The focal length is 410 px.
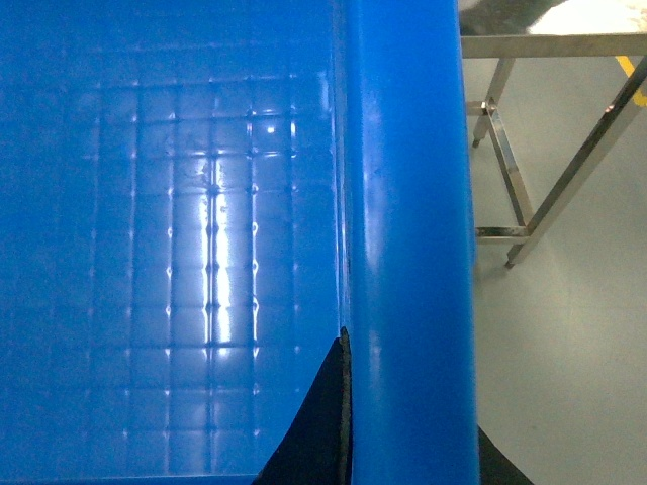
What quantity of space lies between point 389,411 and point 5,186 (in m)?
0.271

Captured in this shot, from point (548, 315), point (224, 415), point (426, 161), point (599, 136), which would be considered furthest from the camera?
point (548, 315)

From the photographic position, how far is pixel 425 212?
62mm

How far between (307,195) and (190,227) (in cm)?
6.6

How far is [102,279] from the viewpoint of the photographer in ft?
0.702

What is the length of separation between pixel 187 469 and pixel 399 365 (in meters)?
0.193

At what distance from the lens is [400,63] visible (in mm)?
65

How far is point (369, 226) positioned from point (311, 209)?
16.7 cm

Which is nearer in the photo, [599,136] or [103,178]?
[103,178]

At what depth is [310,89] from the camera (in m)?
0.235

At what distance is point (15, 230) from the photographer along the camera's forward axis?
23.2 cm

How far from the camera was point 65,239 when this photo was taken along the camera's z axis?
0.732 feet

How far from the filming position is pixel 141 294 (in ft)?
0.693

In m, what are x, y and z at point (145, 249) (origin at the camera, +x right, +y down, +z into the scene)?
(-0.099, -0.001, 0.215)

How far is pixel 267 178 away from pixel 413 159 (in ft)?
0.550

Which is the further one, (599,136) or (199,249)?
(599,136)

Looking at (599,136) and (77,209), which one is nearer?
(77,209)

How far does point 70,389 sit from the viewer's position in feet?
0.706

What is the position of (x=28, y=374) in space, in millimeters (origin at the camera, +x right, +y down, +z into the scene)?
(-164, 68, 219)

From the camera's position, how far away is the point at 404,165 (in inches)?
2.46

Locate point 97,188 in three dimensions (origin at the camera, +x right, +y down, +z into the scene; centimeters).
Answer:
(-12.9, -3.5, 22.2)

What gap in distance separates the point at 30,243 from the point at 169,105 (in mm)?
111

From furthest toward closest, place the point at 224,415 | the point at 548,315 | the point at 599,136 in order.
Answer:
the point at 548,315, the point at 599,136, the point at 224,415
